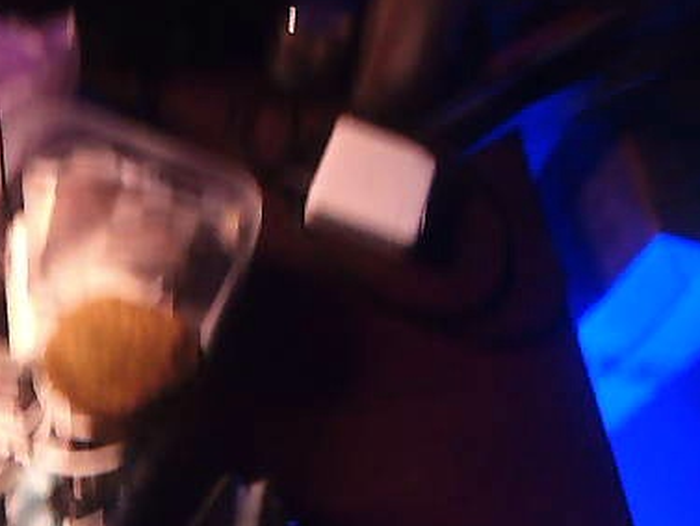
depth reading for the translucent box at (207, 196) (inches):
17.8
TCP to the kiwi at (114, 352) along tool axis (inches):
8.4
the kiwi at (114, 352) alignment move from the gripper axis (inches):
left 3.4, down 6.8
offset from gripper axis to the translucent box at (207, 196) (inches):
left 2.4, down 6.2
